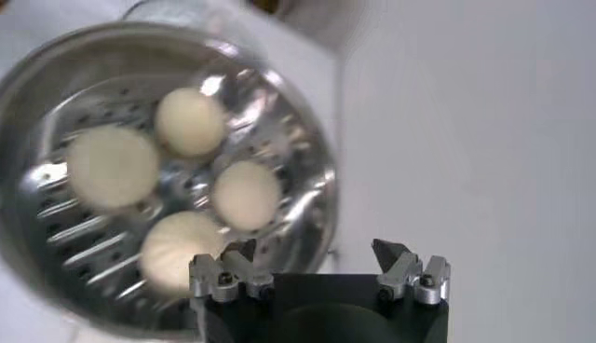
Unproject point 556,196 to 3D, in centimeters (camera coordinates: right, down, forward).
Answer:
(24.7, 2.3, 29.3)

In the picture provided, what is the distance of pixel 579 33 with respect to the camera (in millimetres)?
330

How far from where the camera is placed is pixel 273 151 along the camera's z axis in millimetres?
406

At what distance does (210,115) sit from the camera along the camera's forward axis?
12.99 inches

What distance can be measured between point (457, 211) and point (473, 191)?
1.21 inches

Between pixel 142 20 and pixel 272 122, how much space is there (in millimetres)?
375

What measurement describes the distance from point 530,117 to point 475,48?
0.165 m

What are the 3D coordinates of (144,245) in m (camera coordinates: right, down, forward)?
(-0.136, 0.063, 0.264)

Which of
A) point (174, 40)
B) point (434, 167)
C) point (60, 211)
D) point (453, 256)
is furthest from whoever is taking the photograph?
point (434, 167)

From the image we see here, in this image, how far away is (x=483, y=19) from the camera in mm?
456

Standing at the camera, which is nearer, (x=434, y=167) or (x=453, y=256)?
(x=453, y=256)

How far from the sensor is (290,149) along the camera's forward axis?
1.330ft

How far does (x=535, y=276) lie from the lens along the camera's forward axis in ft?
0.937

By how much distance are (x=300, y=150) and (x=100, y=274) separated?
245 millimetres

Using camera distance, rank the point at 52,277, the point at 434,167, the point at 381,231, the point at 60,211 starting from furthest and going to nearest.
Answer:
the point at 381,231 → the point at 434,167 → the point at 60,211 → the point at 52,277

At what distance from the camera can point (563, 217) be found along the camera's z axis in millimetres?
282

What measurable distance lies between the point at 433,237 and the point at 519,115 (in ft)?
0.586

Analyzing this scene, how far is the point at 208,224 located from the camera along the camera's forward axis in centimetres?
28.5

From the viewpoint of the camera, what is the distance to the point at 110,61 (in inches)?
12.02

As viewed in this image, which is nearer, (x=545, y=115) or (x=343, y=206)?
(x=545, y=115)

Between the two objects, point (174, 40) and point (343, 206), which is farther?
point (343, 206)

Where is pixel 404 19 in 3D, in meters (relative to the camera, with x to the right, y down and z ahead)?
(0.221, -0.329, 0.650)

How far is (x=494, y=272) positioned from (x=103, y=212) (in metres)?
0.396
